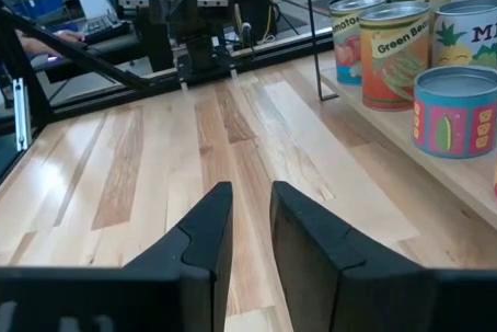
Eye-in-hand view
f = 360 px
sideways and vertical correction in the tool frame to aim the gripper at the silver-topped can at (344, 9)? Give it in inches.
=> 5.4 right, then 2.0 up
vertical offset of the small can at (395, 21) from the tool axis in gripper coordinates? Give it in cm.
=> 4.1 up
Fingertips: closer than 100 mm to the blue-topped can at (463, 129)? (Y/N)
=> N.
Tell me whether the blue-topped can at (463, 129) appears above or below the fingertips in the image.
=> Above.
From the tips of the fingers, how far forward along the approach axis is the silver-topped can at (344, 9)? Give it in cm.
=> 35.8
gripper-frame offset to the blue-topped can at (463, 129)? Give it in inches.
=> 7.2 right, then 1.4 down, then 6.7 forward
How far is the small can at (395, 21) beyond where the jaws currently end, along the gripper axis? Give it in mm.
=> 262
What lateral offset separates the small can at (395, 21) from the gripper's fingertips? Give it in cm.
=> 15.7 right
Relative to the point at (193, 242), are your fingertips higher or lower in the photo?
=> Higher.
